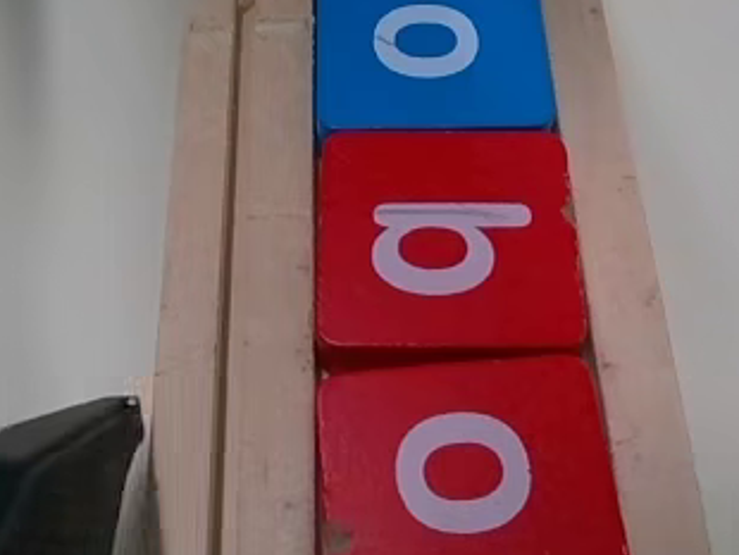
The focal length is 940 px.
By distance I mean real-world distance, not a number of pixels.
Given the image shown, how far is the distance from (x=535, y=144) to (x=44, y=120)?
70 millimetres

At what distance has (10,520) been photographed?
0.068 metres

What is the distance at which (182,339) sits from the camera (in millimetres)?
109

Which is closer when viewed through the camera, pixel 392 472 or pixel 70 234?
pixel 392 472

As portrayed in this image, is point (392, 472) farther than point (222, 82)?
No

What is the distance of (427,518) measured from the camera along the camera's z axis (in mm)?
88

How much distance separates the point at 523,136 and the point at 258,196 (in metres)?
0.033

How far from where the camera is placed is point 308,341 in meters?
0.108

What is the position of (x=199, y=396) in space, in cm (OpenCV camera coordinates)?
(-1.9, 1.3, 10.3)

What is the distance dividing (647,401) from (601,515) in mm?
21

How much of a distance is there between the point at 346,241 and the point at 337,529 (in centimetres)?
3.4

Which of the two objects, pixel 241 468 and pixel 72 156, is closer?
pixel 241 468

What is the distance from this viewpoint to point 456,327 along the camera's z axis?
0.321 ft

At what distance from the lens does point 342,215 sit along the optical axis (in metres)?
0.110

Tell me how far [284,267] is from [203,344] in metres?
0.013

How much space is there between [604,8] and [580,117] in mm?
29

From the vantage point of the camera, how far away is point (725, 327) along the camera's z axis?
0.117 m

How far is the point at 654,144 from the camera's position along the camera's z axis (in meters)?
0.133

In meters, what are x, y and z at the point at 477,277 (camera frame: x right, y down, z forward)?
(0.012, 0.000, 0.104)

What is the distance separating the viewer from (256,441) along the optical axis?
0.321ft

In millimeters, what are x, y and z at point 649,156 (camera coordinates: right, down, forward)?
(39, -17, 132)
